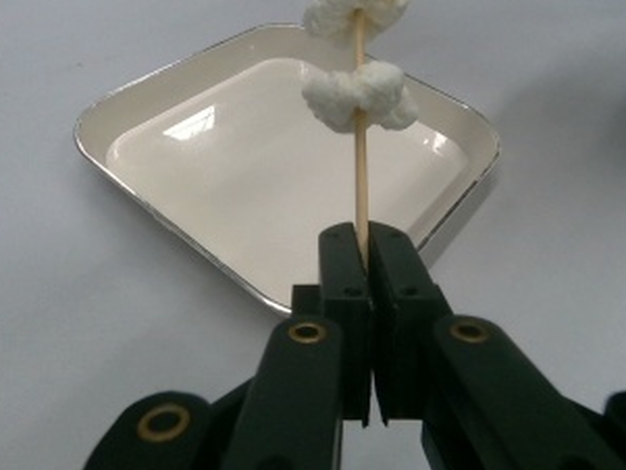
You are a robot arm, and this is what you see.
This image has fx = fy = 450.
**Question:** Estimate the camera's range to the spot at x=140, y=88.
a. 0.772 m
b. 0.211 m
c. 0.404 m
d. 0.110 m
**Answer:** b

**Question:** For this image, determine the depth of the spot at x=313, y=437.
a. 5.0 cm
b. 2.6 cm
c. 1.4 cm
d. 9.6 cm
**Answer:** a

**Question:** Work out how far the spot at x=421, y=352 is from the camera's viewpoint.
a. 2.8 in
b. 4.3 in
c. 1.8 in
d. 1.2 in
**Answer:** a

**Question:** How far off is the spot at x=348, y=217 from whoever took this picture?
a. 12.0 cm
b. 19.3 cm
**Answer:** b

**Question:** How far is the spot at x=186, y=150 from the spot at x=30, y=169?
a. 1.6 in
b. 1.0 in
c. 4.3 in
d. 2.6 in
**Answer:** d

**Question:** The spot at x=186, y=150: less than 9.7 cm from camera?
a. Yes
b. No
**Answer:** b

